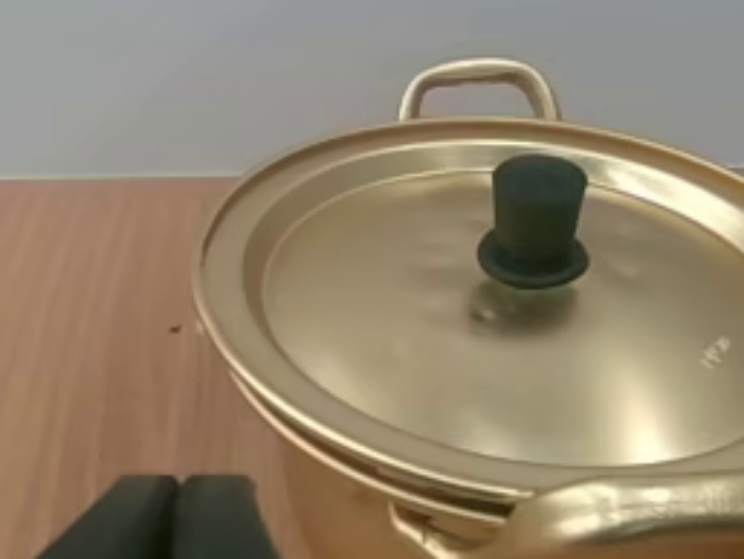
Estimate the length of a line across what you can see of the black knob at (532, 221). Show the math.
Physical size ≈ 3.3 cm
Opposite edges: (532, 154), (532, 288)
Size in pixels = 288 − 154 = 134 px
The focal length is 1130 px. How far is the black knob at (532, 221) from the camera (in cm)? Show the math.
Depth = focal length × physical size / size in pixels = 1130 × 3.3 / 134 = 27.8 cm
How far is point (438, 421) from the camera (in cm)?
24.1
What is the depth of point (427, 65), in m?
0.475
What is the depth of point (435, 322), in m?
0.267
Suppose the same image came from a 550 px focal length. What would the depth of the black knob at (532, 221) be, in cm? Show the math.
Depth = focal length × physical size / size in pixels = 550 × 3.3 / 134 = 13.5 cm
